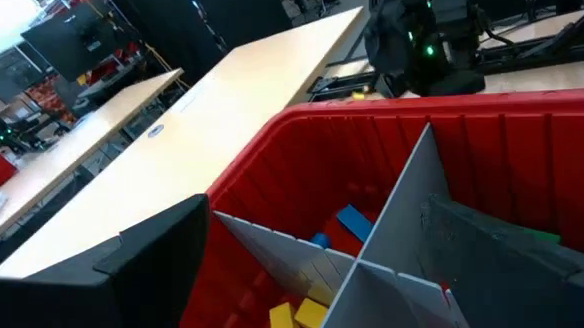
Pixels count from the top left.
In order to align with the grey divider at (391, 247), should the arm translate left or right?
right
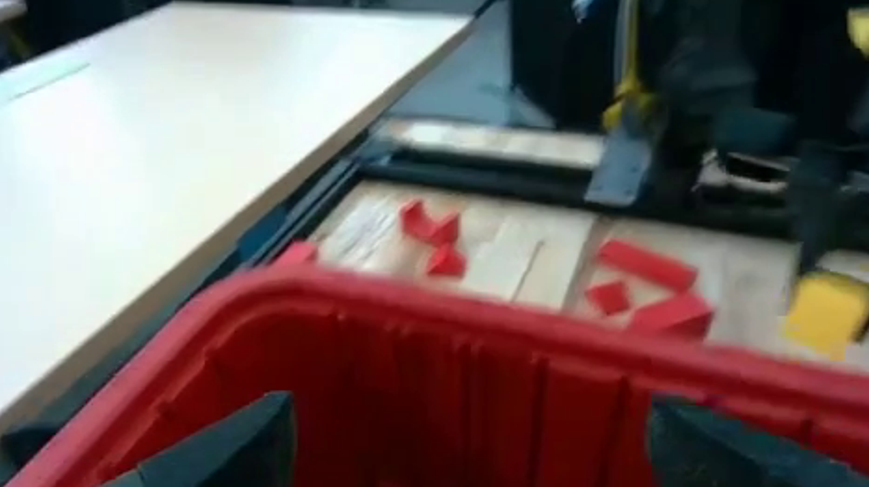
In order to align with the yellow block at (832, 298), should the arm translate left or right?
right
